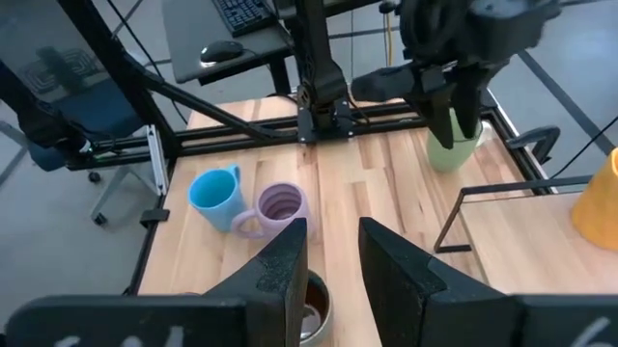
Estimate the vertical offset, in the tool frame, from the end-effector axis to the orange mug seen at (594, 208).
3.7 inches down.

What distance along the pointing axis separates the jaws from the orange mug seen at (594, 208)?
Approximately 7.9 inches.

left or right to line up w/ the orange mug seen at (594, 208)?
Right.

